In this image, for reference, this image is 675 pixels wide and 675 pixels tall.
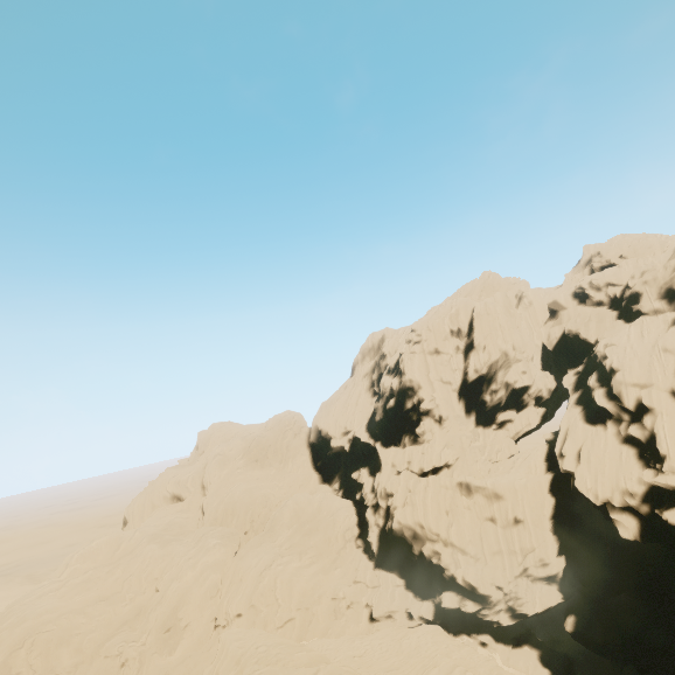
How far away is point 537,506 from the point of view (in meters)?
42.7

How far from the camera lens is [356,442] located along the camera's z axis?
208 feet

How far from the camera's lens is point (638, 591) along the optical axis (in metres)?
35.4

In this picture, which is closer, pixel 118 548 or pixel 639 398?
pixel 639 398

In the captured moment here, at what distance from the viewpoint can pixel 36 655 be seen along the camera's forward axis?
130ft

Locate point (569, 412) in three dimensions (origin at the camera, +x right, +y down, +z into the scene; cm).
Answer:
(2897, 952, 4809)

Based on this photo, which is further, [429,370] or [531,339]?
[531,339]

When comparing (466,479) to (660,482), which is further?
(466,479)

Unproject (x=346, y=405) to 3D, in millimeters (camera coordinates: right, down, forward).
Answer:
(1510, 12891, 70162)

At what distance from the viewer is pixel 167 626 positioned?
44280 mm

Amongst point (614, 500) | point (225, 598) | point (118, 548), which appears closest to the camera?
point (614, 500)

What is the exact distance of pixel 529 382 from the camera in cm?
5417

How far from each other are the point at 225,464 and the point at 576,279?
238ft

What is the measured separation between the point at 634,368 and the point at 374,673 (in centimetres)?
3863

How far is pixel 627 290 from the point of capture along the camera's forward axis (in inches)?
2056

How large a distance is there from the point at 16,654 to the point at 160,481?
1274 inches

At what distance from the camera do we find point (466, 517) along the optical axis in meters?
44.4

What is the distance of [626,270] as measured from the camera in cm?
5628

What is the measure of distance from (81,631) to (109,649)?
4.21 meters

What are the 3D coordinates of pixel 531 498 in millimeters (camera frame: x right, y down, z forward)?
(21728, 18084, 43006)

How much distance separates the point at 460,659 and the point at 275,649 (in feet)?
47.3

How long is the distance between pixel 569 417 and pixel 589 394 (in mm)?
4079

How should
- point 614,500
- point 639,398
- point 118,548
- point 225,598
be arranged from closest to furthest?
point 614,500, point 639,398, point 225,598, point 118,548
